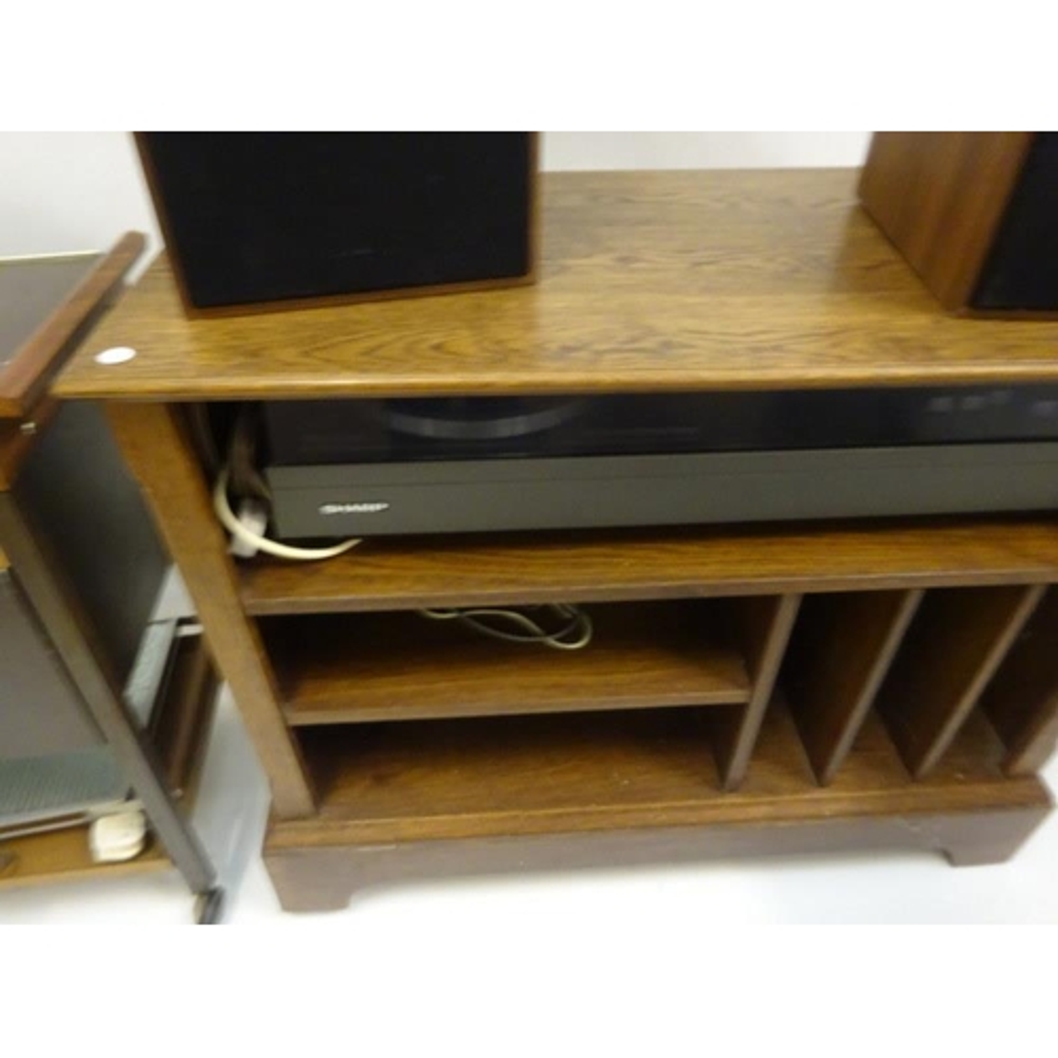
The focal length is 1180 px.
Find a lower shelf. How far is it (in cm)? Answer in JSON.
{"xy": [621, 798], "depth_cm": 124.9}
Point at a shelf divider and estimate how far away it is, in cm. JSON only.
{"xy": [841, 667], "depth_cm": 117.9}
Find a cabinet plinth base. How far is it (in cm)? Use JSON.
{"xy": [627, 849], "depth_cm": 127.7}
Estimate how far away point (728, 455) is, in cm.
96.8
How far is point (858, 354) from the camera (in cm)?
88.6
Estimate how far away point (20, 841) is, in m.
1.265
